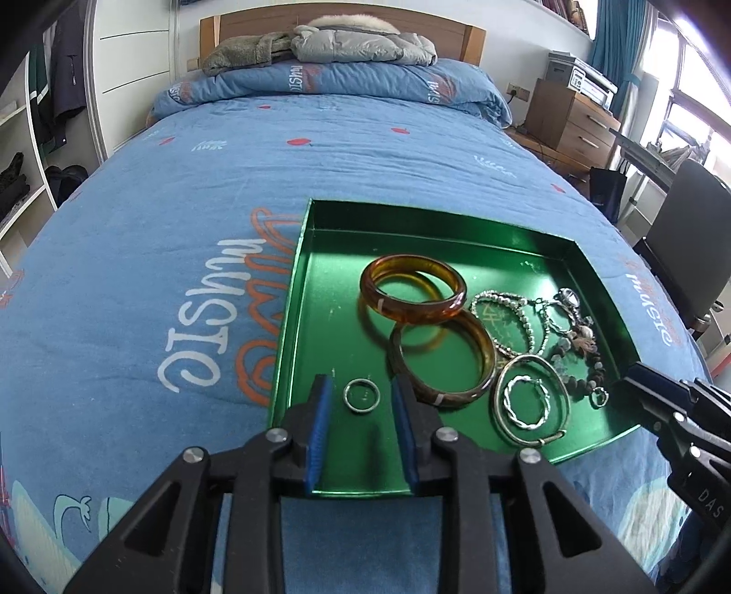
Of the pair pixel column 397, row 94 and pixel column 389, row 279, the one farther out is pixel column 397, row 94.
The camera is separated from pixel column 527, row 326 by 203 millimetres.
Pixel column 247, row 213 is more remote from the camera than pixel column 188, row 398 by 122 millimetres.
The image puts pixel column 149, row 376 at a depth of 147 millimetres.
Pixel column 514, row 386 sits 171 millimetres from the camera.
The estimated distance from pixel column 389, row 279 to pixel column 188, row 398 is 169 millimetres.
